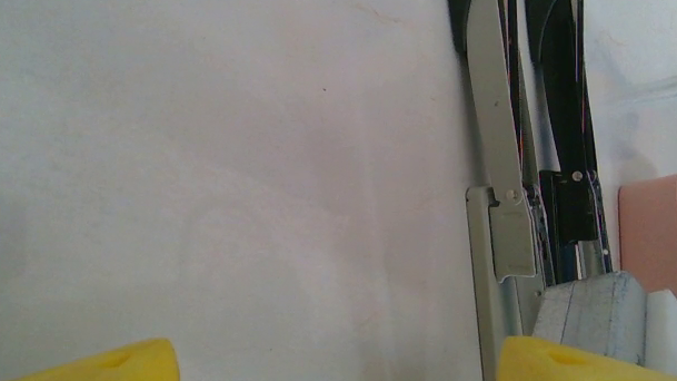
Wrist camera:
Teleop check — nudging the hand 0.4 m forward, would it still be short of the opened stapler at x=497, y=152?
Nope.
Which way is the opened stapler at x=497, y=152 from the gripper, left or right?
Right.
